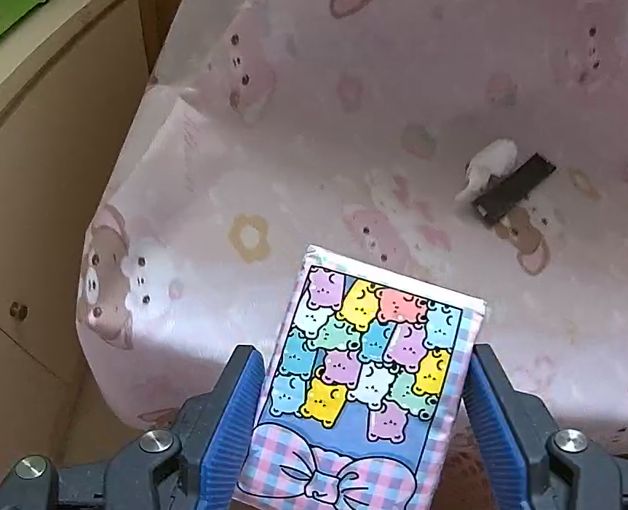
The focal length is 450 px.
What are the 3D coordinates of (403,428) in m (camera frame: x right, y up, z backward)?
(0.021, -0.042, -0.101)

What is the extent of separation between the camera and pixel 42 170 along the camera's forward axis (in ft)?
1.38

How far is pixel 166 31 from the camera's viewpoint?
68.7 centimetres

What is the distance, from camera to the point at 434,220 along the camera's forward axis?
28.0 cm

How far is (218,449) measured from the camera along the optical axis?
0.272 ft

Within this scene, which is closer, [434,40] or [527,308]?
[527,308]

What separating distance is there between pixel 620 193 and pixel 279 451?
13.90 inches

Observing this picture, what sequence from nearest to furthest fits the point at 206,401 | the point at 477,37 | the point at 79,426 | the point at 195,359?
1. the point at 206,401
2. the point at 195,359
3. the point at 477,37
4. the point at 79,426

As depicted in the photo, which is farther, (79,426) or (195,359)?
(79,426)

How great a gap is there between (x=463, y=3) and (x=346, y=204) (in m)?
0.16

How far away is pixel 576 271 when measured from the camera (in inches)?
10.40

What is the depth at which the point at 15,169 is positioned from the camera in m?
0.37

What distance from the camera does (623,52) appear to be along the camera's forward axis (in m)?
0.24

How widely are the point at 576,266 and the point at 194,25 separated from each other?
1.132 feet

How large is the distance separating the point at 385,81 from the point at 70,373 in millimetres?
549

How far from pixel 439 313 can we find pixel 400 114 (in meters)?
0.24

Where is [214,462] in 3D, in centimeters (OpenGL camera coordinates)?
(-2.0, -4.0, -8.0)

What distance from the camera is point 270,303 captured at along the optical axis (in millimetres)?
240

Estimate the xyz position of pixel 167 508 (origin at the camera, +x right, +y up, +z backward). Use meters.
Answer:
(-0.027, -0.045, -0.068)

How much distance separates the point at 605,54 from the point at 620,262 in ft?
0.50

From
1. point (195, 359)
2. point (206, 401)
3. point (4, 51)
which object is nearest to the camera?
point (206, 401)

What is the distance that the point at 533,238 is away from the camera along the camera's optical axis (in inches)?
10.93

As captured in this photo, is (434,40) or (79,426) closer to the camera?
(434,40)
